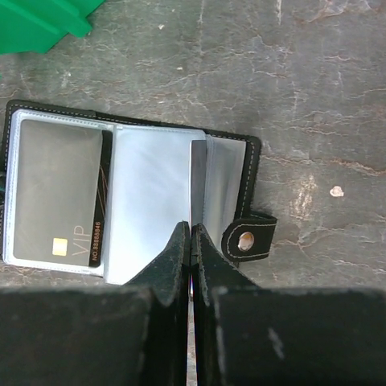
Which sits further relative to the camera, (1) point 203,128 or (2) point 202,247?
(1) point 203,128

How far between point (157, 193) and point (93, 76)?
0.270ft

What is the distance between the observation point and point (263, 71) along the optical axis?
0.173 meters

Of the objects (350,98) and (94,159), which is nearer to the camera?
(350,98)

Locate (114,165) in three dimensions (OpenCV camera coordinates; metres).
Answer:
(-0.047, -0.017, 0.190)

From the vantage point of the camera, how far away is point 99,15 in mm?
186

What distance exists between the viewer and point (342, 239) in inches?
6.96

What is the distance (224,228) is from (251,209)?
0.020 meters

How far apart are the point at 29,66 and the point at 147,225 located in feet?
0.416

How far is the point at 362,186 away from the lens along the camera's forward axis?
0.171 metres

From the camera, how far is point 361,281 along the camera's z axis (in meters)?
0.178

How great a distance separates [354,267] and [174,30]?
170 mm

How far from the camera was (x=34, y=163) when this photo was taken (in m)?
0.188

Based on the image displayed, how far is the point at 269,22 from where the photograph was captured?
0.556 ft

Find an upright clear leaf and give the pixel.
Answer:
(221, 181)

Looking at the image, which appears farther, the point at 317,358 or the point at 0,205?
the point at 0,205

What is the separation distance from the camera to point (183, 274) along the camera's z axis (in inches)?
3.48

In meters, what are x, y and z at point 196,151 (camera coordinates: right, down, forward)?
(0.002, -0.023, 0.176)
